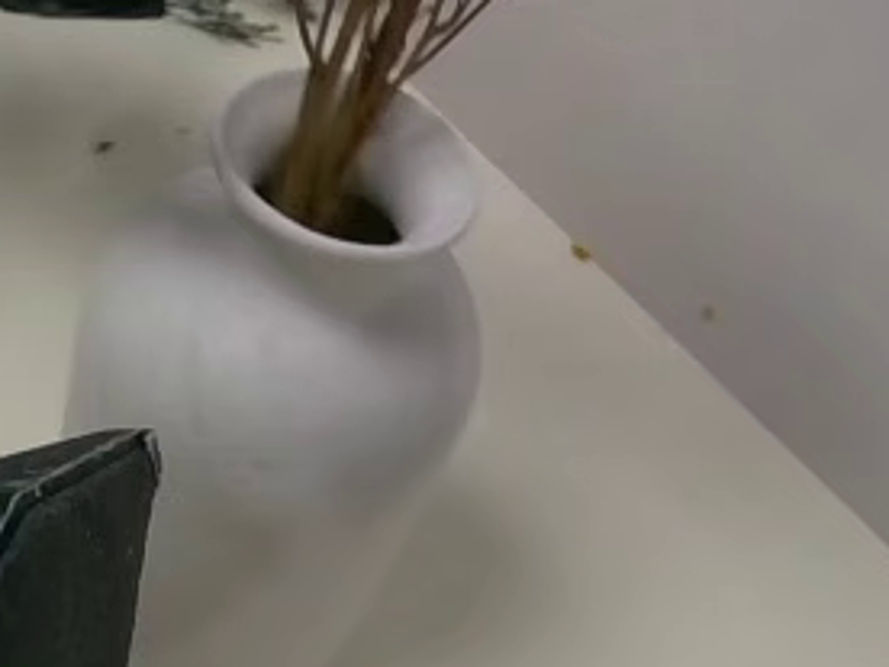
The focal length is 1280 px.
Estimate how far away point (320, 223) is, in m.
0.234
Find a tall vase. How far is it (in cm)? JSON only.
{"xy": [297, 365], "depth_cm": 22.2}
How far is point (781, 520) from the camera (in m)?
0.406
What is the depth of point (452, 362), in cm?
24.4
